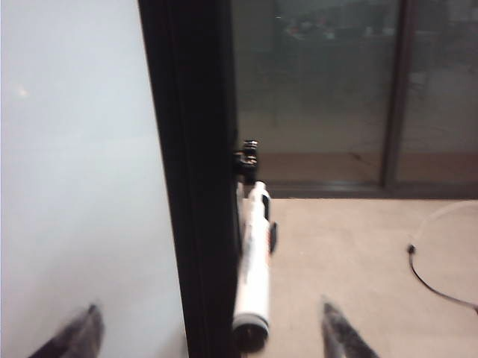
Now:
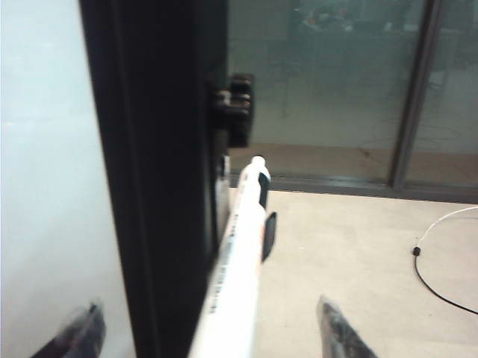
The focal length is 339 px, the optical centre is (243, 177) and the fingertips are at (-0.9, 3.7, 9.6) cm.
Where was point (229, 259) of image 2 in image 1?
[250, 254]
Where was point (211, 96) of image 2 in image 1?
[232, 156]
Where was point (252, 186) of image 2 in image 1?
[258, 205]
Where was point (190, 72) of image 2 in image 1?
[223, 148]
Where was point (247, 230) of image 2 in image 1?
[259, 235]
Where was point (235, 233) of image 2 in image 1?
[251, 238]
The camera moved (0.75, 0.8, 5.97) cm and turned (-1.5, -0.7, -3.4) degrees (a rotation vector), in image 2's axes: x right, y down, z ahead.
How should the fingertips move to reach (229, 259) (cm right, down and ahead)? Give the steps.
Same point in image 1: (250, 254)
Lens distortion: small
With the camera's turn undone = (250, 254) rotated by (1.5, 0.7, 3.4) degrees = (250, 245)
Shift in x = 250 - 229 = 21 px
Pixels from centre = 250 - 243 = 7 px
Depth = (focal length · move right - pixels from centre · move ahead) / shift = (339 · 0.75 - 7 · 5.97) / 21 = (254.25 - 41.79) / 21 = 212.46 / 21 = 10.1 cm
Right of the camera = (x - centre x) · depth / focal length = (229 - 243) · 10.1 / 339 = -0.4 cm
Down from the camera = (y - centre y) · depth / focal length = (259 - 177) · 10.1 / 339 = 2.4 cm
From the fingertips = (right, down, depth) - fingertips = (-0.4, 2.4, 10.1) - (-0.9, 3.7, 9.6) = (0.5, -1.3, 0.5) cm
Would closing now pinch that exact spot? maybe
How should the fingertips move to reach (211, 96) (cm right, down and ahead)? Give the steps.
Same point in image 1: (232, 156)
Lens distortion: small
With the camera's turn undone = (232, 156) rotated by (1.5, 0.7, 3.4) degrees = (238, 147)
Shift in y = 147 - 96 = 51 px
Pixels from centre = 147 - 177 = -30 px
Depth = (focal length · move down - pixels from centre · move ahead) / shift = (339 · 0.8 - (-30) · 5.97) / 51 = (271.2 - (-179.1)) / 51 = 450.3 / 51 = 8.8 cm
Right of the camera = (x - centre x) · depth / focal length = (211 - 243) · 8.8 / 339 = -0.8 cm
Down from the camera = (y - centre y) · depth / focal length = (96 - 177) · 8.8 / 339 = -2.1 cm
From the fingertips = (right, down, depth) - fingertips = (-0.8, -2.1, 8.8) - (-0.9, 3.7, 9.6) = (0.1, -5.8, -0.8) cm
Would closing now pinch that exact spot? no
